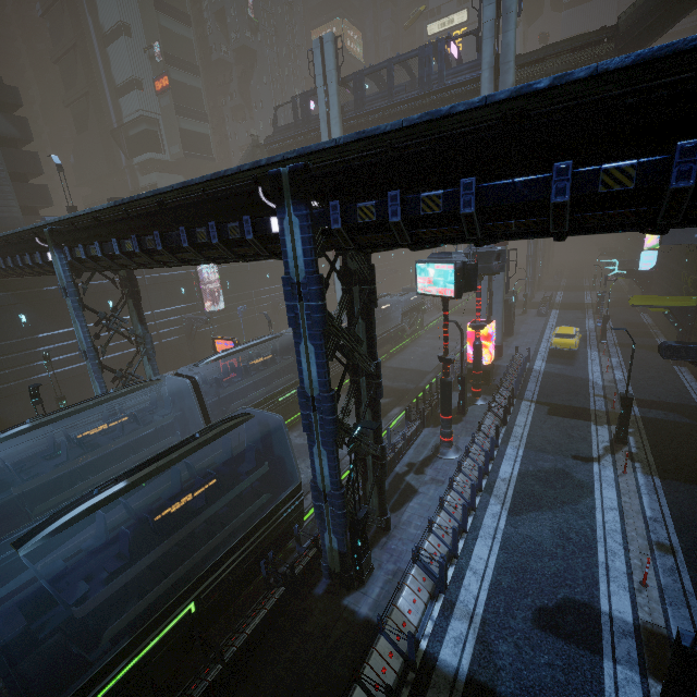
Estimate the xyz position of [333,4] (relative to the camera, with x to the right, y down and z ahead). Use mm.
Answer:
(-3180, -74315, 75375)

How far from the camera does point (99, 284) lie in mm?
27938

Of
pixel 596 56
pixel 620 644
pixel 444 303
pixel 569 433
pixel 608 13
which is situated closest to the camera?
pixel 620 644

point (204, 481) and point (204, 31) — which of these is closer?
point (204, 481)

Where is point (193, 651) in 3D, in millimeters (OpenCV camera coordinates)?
(-4679, 9145, 10508)

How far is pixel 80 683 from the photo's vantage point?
23.7 feet

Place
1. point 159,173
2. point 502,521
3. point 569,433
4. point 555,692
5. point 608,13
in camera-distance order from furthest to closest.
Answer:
point 608,13
point 159,173
point 569,433
point 502,521
point 555,692

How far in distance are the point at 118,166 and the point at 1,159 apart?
86.6 ft

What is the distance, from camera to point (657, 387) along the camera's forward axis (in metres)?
22.0

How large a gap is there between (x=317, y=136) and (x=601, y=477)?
3518 cm

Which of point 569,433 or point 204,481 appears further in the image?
point 569,433

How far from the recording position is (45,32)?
7675 centimetres

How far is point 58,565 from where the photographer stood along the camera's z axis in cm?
837

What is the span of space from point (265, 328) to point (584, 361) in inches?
1318

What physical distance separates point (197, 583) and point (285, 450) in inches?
179

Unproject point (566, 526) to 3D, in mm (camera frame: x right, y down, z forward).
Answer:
(7822, 6379, 12484)

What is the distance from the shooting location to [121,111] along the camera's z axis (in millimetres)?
49469

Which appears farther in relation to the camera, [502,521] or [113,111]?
[113,111]

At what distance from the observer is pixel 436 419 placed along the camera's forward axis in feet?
67.3

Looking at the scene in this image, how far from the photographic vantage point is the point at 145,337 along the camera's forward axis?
18219 millimetres

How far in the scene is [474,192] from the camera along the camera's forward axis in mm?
5715

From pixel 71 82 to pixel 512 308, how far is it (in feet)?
242

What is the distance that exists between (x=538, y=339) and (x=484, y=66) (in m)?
22.6
